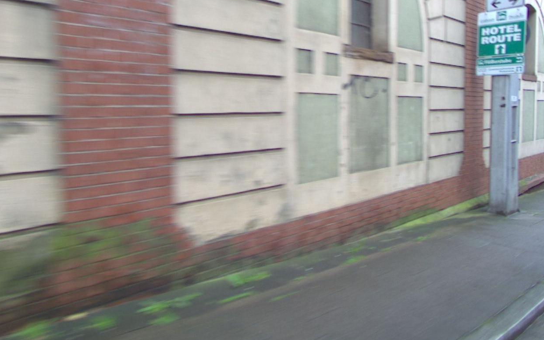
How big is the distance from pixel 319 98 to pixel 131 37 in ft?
7.72

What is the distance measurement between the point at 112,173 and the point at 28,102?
0.74m

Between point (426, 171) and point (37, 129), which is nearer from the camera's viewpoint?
point (37, 129)

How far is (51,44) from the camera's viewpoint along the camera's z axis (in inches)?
111

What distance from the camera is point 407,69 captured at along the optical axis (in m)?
6.24

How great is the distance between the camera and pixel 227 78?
3908mm

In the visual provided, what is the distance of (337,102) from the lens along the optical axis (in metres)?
5.14

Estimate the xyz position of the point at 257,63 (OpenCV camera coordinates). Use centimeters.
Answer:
(-14, -100, 416)

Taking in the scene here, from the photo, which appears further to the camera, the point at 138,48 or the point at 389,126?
the point at 389,126

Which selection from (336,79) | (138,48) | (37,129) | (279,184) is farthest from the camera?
(336,79)

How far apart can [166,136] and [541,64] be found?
1076cm

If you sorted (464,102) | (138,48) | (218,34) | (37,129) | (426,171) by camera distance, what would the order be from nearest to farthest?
(37,129) → (138,48) → (218,34) → (426,171) → (464,102)

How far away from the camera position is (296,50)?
4.56 m

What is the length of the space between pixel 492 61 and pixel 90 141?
6979 mm

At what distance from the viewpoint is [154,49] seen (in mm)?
3322

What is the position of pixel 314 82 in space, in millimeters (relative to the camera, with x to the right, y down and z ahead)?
(468, -932, 4797)

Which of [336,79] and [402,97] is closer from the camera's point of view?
[336,79]

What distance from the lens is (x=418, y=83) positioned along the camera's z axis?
21.4 ft

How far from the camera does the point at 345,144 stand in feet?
17.3

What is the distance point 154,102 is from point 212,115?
62 cm

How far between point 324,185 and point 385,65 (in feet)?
6.34

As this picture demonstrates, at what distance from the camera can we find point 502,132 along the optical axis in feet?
25.0

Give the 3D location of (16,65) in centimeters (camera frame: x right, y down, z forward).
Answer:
(-164, -64, 268)
